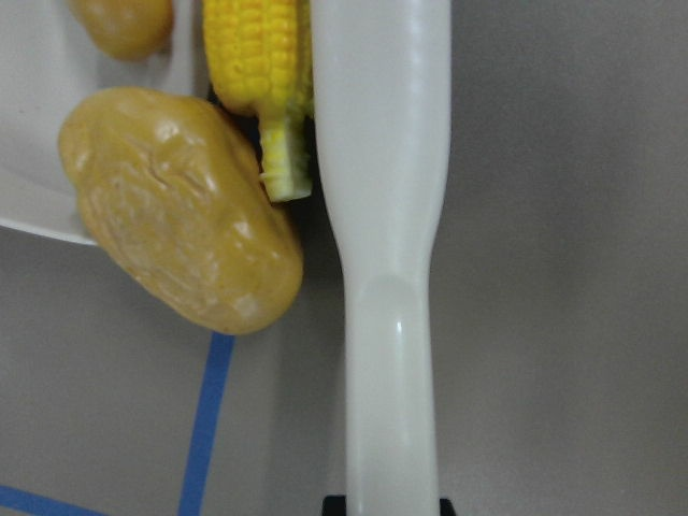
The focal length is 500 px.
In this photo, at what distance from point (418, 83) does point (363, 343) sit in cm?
6.9

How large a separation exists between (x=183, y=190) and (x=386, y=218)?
0.07 m

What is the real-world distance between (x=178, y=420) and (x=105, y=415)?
0.110ft

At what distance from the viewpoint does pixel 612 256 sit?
19.5 centimetres

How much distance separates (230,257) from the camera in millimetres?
158

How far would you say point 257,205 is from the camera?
0.16 m

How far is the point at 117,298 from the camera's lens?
215mm

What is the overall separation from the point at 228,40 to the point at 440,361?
14.4 centimetres

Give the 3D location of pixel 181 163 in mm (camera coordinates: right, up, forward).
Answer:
(-51, 28, 153)

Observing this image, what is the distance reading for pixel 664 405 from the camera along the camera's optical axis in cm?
19.8

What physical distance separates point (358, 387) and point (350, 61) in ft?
0.28

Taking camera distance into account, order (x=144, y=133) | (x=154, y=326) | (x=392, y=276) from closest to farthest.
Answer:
(x=392, y=276)
(x=144, y=133)
(x=154, y=326)

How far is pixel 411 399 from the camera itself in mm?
126

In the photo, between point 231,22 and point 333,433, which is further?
point 333,433

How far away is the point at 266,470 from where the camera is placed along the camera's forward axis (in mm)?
215

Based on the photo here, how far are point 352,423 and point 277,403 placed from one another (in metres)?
0.09

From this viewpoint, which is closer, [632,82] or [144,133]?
[144,133]

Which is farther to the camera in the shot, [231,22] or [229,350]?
[229,350]

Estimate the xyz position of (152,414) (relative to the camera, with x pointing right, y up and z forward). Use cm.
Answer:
(-8.5, -6.9, 21.8)

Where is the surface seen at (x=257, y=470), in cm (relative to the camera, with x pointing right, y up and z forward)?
(-3.8, -9.3, 21.6)

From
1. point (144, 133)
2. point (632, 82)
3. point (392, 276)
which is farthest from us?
point (632, 82)

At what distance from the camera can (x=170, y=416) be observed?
0.22m

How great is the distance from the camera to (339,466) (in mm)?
213
